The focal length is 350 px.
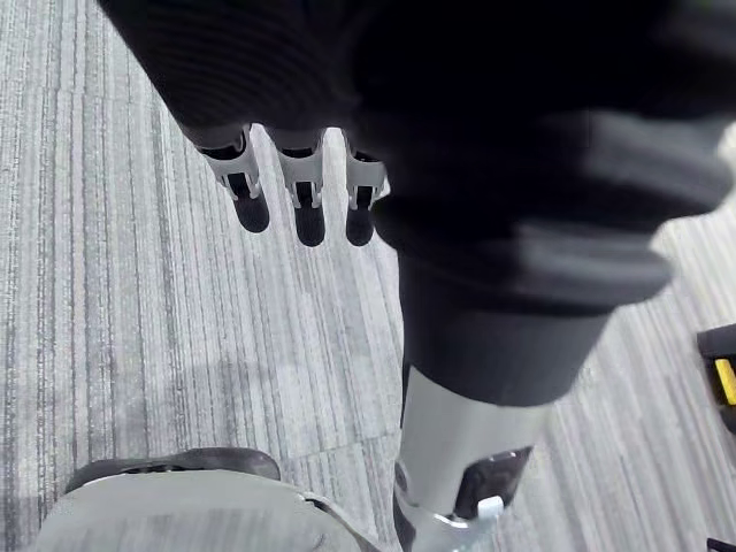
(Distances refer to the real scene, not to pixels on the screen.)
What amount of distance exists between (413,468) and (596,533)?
28.61 inches

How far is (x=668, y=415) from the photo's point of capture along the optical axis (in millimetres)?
790

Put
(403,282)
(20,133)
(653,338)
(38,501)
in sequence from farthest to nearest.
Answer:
(653,338) → (20,133) → (38,501) → (403,282)

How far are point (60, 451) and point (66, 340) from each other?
0.329ft

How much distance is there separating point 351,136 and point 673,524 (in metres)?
1.01

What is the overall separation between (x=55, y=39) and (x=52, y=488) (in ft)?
1.62

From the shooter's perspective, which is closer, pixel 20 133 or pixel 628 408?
pixel 20 133

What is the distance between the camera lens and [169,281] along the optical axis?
15.32 inches

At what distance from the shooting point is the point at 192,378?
1.216 ft

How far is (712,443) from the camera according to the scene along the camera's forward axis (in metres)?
0.86

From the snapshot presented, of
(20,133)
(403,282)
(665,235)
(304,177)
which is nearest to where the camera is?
(403,282)

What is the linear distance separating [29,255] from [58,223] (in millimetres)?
41

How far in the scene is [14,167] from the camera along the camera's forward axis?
0.35 metres

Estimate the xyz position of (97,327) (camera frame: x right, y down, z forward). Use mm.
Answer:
(-281, 39, 348)

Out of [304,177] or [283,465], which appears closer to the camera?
[304,177]

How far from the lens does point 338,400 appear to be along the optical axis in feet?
1.43

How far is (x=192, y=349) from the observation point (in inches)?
14.93

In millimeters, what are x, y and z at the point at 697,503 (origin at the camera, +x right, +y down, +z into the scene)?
(717, 479, 754)

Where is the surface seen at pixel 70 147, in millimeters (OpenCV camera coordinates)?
(-339, -156, 381)

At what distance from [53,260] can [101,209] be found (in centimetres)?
7.0

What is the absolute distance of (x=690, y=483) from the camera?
0.76 m

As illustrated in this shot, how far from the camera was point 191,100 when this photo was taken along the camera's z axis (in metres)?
0.08
